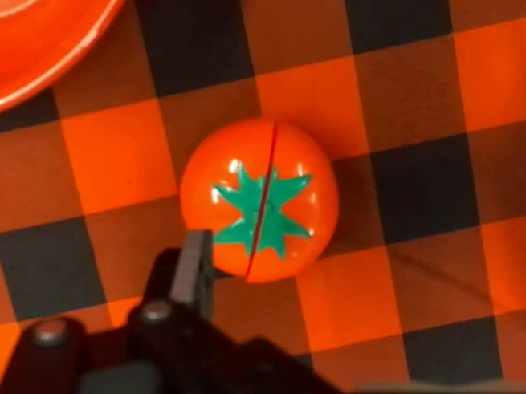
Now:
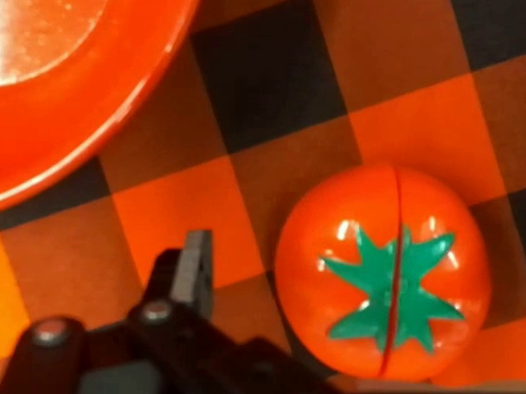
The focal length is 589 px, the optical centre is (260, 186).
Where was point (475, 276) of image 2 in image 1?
[325, 209]
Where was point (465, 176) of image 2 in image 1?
[340, 135]
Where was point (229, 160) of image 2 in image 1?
[157, 103]
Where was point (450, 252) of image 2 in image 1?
[306, 189]
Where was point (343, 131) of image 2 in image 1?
[250, 89]
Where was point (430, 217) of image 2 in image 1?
[299, 162]
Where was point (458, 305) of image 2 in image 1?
[309, 228]
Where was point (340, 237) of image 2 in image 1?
[230, 171]
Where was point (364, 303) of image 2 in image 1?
[239, 219]
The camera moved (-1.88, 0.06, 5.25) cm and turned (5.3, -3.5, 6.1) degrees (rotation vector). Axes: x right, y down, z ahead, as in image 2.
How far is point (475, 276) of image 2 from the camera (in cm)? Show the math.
In image 1: (325, 209)
Lens distortion: small
With the camera's turn undone = (325, 209) rotated by (-5.3, 3.5, -6.1) degrees = (367, 255)
Disparity in x = 367 − 475 = -108 px
Pixels from centre = 367 − 260 = 107 px
Depth = (focal length × move right − pixels from centre × move ahead) / disparity = (589 × (-1.88) − 107 × 5.25) / (-108) = (-1107.32 − 561.75) / (-108) = -1669.07 / (-108) = 15.5 cm
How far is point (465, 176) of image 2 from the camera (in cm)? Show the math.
In image 1: (340, 135)
Lens distortion: small
With the camera's turn undone = (340, 135) rotated by (-5.3, 3.5, -6.1) degrees = (373, 179)
Disparity in x = 373 − 465 = -92 px
Pixels from centre = 373 − 260 = 113 px
Depth = (focal length × move right − pixels from centre × move ahead) / disparity = (589 × (-1.88) − 113 × 5.25) / (-92) = (-1107.32 − 593.25) / (-92) = -1700.57 / (-92) = 18.5 cm
